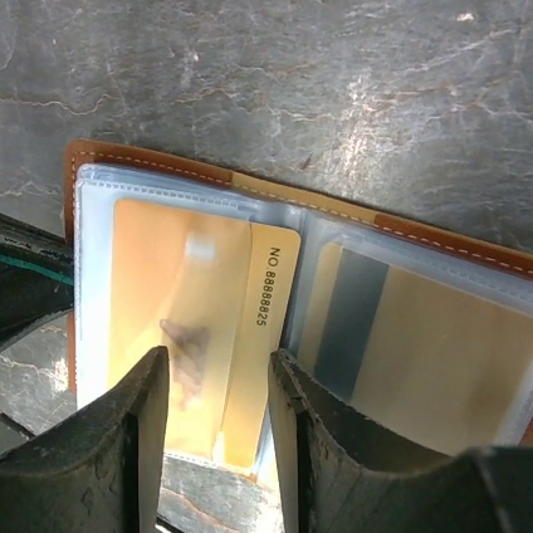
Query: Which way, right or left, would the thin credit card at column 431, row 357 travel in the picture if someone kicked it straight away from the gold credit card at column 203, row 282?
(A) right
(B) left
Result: (A) right
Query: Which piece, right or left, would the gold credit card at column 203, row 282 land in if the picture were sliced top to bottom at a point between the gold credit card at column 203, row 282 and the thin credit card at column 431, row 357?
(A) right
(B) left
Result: (B) left
